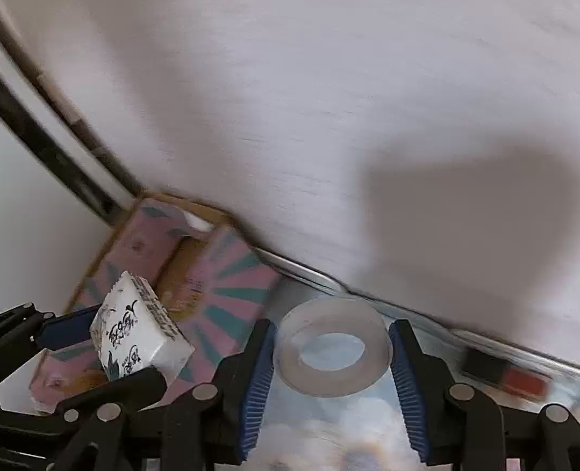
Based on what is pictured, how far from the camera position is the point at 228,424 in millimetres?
67

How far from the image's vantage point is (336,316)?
0.11 meters

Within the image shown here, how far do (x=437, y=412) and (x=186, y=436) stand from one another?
2.28 inches

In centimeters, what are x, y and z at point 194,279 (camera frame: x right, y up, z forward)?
(-8.2, -3.7, 27.2)

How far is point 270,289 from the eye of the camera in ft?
1.15

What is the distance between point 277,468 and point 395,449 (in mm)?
103

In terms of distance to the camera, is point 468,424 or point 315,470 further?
point 315,470

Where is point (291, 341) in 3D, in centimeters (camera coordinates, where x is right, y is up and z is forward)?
(0.0, -3.7, 11.2)

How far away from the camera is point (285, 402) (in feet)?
0.88

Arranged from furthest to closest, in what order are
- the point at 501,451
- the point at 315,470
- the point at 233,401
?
the point at 315,470 → the point at 233,401 → the point at 501,451

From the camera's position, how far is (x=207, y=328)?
0.29 m

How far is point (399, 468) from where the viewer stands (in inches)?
7.83

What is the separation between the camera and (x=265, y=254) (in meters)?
0.33

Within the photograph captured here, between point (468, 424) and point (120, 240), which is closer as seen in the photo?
point (468, 424)

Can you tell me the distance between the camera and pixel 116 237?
358 millimetres

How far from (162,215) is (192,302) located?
15.2cm

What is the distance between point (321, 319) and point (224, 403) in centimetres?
4.8

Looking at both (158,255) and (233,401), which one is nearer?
(233,401)

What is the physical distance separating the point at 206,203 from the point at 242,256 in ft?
0.21

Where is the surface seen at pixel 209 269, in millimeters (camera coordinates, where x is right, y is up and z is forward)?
(-71, -29, 284)

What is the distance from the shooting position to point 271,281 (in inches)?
13.80

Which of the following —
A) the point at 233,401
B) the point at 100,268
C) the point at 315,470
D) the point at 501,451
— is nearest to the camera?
the point at 501,451

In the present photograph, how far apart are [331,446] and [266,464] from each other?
0.06m
